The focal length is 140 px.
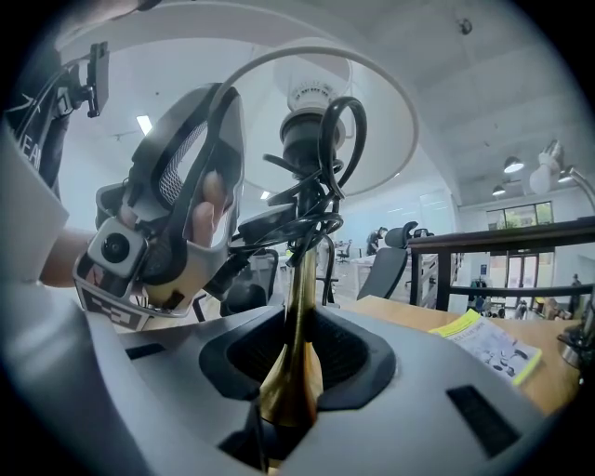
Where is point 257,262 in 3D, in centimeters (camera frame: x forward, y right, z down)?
(108.0, -32.6, 20.2)

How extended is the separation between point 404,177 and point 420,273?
17.282 ft

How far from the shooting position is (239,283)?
104.4cm

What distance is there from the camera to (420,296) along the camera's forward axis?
22.32 inches

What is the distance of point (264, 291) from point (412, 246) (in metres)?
1.011

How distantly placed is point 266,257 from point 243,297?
1.246 feet

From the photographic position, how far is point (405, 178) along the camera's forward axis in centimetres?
408.3

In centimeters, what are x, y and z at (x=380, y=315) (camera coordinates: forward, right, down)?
(42.6, 29.7, 28.3)

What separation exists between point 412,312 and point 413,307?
4.9 cm

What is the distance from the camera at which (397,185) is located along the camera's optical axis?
14.698 feet

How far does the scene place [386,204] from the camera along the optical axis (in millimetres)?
5080

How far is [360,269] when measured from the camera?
6.005ft

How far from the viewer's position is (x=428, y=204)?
361.6 cm

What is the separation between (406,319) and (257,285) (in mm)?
973

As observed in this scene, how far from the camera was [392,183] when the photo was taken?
15.113 feet

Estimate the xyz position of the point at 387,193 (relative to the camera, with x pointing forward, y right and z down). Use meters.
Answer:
(4.991, 3.587, -1.749)

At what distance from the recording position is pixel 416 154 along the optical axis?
3.278 metres
